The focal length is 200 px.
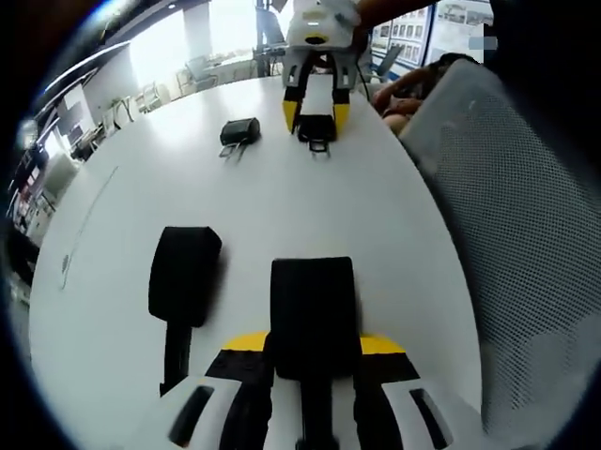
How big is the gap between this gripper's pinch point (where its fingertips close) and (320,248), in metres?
0.067

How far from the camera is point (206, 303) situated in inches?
5.18

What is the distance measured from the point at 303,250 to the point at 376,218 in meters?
0.073

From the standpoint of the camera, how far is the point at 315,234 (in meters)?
0.165

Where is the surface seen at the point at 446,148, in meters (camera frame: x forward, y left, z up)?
(0.193, -0.176, 0.118)

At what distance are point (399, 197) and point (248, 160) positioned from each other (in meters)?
0.177

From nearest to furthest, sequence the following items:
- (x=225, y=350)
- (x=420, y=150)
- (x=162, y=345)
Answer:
(x=225, y=350)
(x=162, y=345)
(x=420, y=150)

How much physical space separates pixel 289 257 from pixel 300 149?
0.479ft

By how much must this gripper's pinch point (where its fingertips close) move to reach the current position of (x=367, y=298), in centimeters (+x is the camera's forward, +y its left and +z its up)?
(2.2, -3.8, 1.5)

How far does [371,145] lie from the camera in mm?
239

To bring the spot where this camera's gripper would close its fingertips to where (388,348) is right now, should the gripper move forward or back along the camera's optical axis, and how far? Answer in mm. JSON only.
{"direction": "back", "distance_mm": 35}

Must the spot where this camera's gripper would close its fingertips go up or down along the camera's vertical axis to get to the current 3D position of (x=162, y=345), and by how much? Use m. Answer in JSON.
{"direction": "down", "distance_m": 0.027}

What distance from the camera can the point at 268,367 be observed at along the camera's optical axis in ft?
0.245

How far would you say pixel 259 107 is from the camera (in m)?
0.313

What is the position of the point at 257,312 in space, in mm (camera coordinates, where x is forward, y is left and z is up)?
(131, 37, -52)

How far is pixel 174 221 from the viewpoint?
0.171m

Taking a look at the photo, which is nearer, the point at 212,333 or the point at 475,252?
the point at 212,333

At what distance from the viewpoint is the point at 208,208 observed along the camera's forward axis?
0.179 meters

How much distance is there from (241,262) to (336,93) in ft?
0.762

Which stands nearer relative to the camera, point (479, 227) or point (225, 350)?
point (225, 350)

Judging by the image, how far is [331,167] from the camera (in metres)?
0.210

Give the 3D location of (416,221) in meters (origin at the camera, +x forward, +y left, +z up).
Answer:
(0.175, -0.103, 0.018)

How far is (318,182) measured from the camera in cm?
19.7

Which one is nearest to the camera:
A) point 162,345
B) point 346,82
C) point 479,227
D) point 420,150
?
point 162,345

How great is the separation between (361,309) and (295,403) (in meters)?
0.082

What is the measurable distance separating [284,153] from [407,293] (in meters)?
0.201

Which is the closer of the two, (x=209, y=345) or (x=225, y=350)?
(x=225, y=350)
